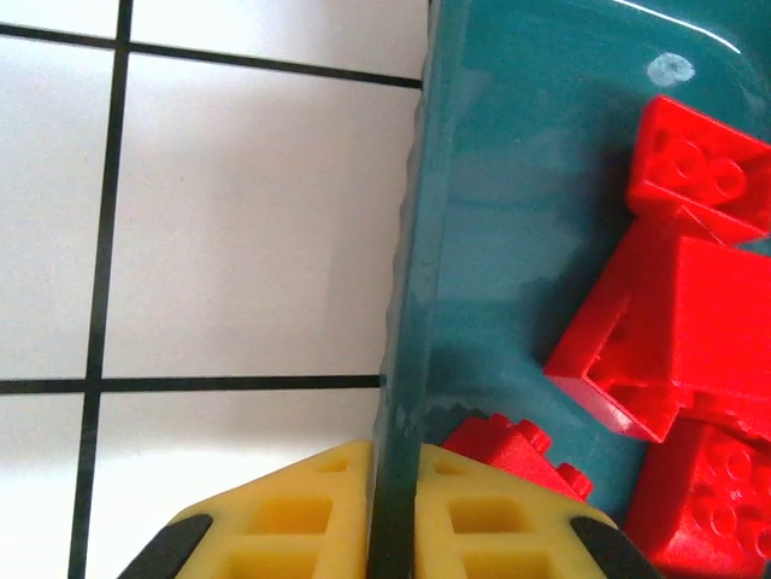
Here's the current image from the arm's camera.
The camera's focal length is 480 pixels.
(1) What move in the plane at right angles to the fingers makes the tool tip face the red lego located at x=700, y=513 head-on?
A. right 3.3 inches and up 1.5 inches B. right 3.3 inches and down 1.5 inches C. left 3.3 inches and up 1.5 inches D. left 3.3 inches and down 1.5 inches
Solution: B. right 3.3 inches and down 1.5 inches
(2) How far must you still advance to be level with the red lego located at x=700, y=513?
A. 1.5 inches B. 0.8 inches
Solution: B. 0.8 inches
